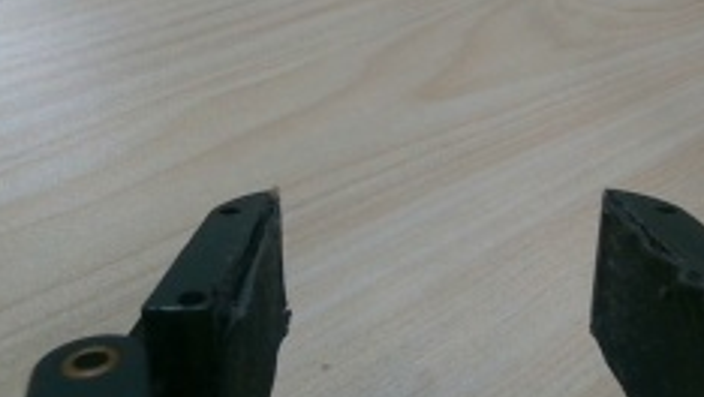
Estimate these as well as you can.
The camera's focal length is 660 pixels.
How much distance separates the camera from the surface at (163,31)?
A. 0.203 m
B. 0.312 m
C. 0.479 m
A
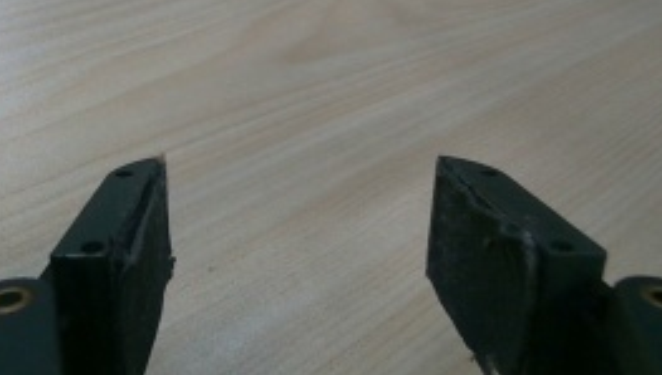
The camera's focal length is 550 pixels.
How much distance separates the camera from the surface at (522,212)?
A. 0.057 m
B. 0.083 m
B
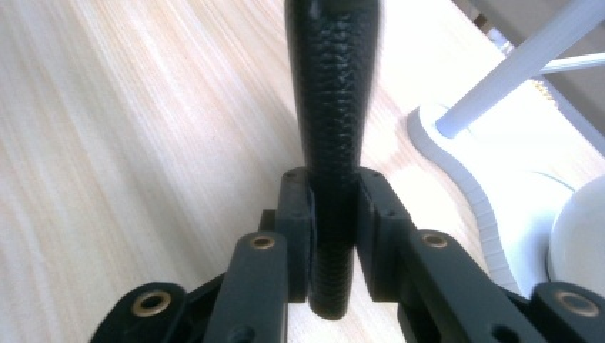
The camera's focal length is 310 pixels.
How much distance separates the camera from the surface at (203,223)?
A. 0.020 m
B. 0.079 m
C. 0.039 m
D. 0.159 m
D
